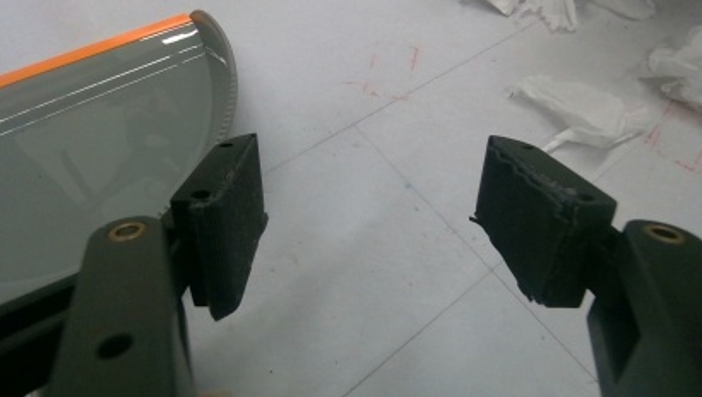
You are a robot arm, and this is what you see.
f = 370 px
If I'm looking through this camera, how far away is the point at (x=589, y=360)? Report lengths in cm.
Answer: 13.5
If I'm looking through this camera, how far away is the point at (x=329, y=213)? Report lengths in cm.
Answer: 16.1
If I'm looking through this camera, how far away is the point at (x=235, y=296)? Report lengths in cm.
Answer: 8.5
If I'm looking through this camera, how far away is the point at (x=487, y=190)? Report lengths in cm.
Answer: 10.7
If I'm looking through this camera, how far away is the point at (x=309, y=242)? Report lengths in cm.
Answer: 15.4
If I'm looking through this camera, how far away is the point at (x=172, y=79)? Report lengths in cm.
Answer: 19.2
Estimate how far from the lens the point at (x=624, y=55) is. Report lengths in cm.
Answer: 21.6
